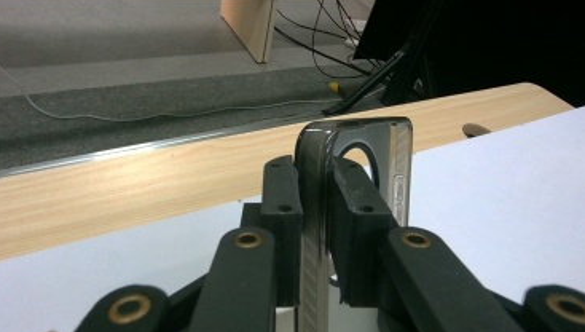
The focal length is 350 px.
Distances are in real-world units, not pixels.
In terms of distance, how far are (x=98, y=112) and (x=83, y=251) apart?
4.078 ft

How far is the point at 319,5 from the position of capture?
2.359 meters

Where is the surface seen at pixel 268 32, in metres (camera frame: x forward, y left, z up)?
(1.614, 0.113, 0.626)

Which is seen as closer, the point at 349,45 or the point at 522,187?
the point at 522,187

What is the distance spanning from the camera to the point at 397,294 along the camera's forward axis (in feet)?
0.226

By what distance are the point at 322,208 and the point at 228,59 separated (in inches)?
67.76

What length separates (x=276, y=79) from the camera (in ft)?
5.446

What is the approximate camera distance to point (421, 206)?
0.326 meters

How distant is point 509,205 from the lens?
0.350 meters

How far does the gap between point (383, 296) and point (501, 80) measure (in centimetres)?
136.5

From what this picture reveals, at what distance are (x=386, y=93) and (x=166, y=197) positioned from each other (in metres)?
1.451

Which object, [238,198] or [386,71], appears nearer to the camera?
[238,198]

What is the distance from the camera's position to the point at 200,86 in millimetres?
1513

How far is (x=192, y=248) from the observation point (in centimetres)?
25.0

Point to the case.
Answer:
[359,157]

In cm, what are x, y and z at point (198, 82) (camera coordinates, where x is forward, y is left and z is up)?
(153.5, 42.3, 37.6)

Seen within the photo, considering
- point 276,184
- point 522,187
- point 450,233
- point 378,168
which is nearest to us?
point 276,184

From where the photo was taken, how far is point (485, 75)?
124.8 cm
